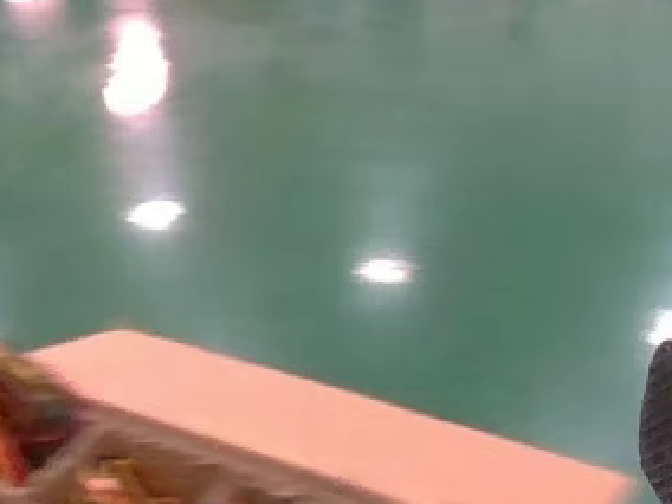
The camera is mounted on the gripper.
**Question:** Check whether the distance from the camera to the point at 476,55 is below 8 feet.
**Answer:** Nope.

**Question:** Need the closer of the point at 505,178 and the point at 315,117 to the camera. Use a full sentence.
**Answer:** Between the point at 505,178 and the point at 315,117, the one more in the foreground is the point at 505,178.

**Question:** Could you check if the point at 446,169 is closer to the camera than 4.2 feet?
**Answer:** Nope.

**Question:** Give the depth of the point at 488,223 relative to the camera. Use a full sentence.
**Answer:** The camera is separated from the point at 488,223 by 9 feet.

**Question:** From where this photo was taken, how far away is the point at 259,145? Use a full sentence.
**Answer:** The point at 259,145 has a depth from the camera of 11 feet.

